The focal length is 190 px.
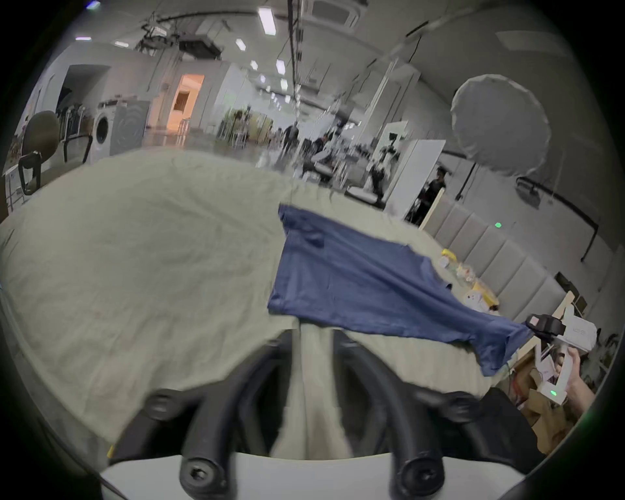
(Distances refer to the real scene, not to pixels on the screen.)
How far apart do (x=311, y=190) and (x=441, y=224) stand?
974mm

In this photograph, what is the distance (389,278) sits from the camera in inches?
15.37

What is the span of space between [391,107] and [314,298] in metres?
6.891

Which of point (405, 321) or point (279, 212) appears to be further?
point (279, 212)

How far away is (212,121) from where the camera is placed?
15.690 feet

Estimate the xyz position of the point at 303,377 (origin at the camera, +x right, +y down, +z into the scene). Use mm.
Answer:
(-10, 137, 172)

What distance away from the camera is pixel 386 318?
30.0cm

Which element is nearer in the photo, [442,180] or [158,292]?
[158,292]

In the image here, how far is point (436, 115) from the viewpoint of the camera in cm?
489.6

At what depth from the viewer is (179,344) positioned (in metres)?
0.141

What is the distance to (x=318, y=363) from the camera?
0.193 meters

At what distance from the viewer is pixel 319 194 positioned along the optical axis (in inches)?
34.24

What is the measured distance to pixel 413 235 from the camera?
1.012 meters

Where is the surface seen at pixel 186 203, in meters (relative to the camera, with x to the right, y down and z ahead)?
(-0.290, -0.108, 0.355)

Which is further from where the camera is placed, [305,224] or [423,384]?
[305,224]

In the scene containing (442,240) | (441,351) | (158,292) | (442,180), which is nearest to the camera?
(158,292)

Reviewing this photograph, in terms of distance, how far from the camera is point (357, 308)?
11.60 inches

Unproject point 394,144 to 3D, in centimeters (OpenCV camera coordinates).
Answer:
(134.8, -176.7, 255.2)

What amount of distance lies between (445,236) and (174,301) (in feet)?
4.649

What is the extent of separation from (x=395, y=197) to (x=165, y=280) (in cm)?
375.3

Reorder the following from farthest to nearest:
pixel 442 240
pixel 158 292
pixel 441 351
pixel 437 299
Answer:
pixel 442 240 → pixel 437 299 → pixel 441 351 → pixel 158 292

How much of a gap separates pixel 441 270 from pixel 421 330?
54.0 cm

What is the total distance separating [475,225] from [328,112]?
7291 millimetres
